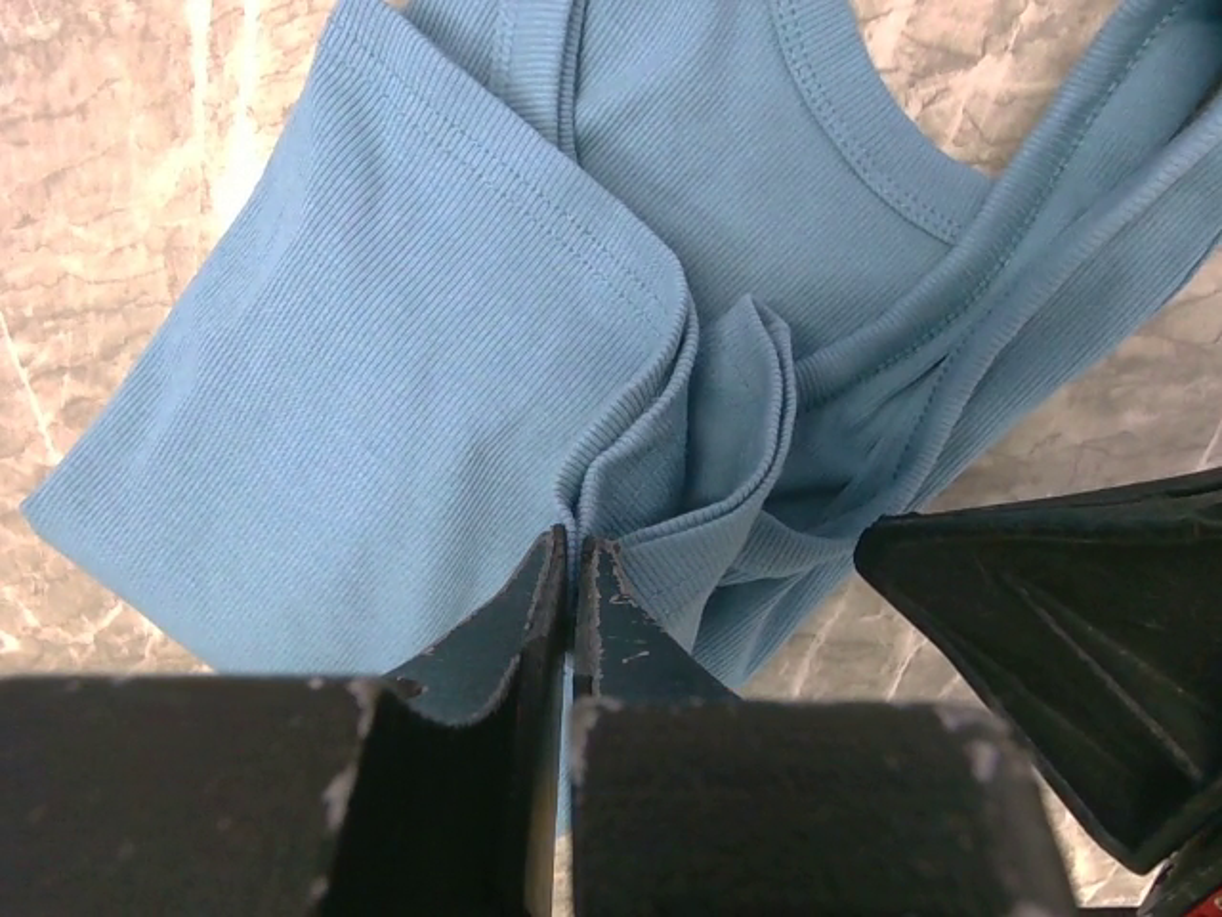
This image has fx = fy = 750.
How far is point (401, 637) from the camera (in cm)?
19.8
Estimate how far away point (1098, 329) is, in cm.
18.9
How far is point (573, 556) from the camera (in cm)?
13.6
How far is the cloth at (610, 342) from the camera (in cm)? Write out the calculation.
Real size ≈ 24.9 cm
Edges: (151, 342), (1117, 342)
Apparent size = 1117 − 151 = 966 px
Depth = focal length × real size / apparent size = 750 × 24.9 / 966 = 19.3 cm
